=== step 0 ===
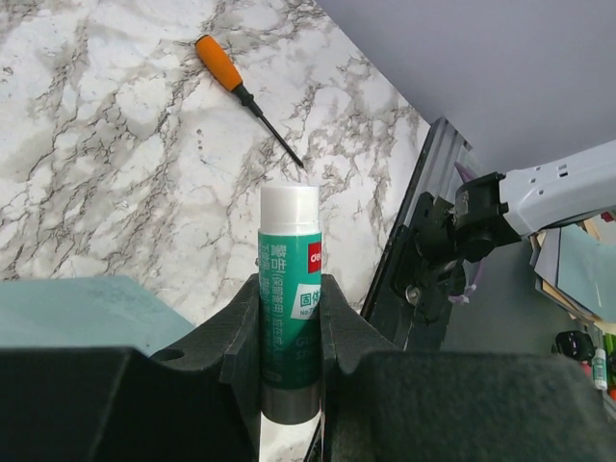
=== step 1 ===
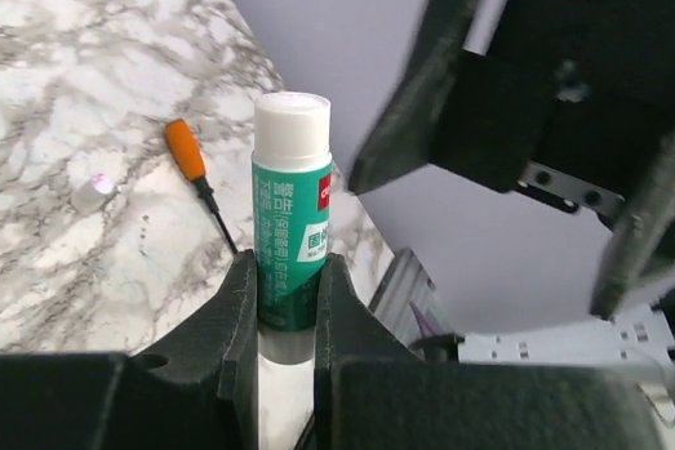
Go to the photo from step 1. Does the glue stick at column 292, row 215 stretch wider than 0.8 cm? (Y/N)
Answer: Y
